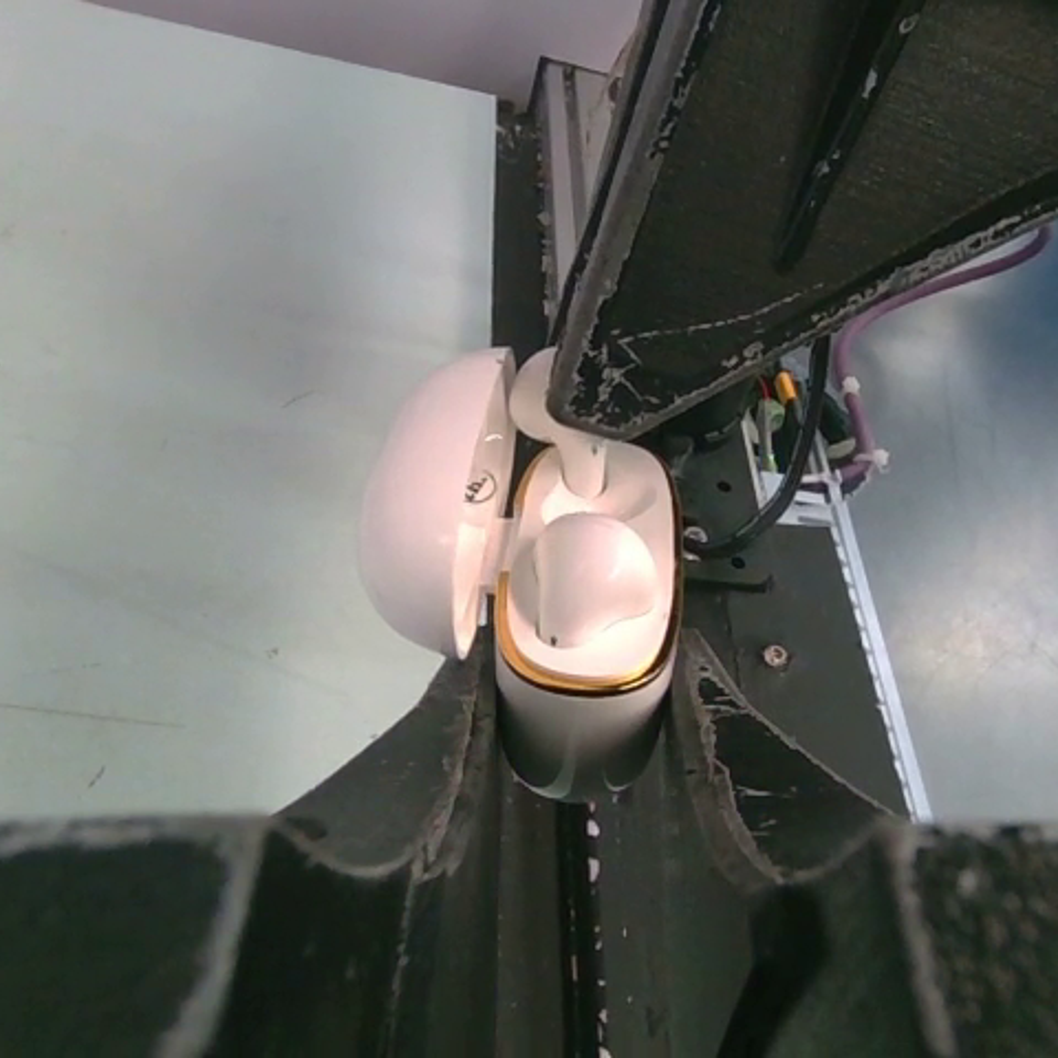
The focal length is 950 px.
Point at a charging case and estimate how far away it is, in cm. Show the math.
Location: (543, 549)
Edge pixels: (404, 404), (661, 701)
Size in pixels = sqrt((661 - 404)^2 + (701 - 404)^2) = 393 px
Physical size: about 4.6 cm
Distance from the camera = focal length * physical size / size in pixels = 950 * 4.6 / 393 = 11.1 cm
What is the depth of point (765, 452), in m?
0.431
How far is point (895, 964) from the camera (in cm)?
3.2
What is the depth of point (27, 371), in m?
0.357
